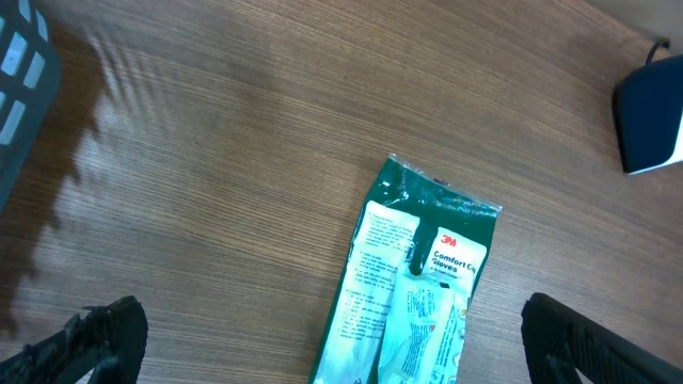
[INFO] the package @ (425, 225) left/right of gripper: right
[INFO] the package @ (425, 225) observed depth: 0.32 m
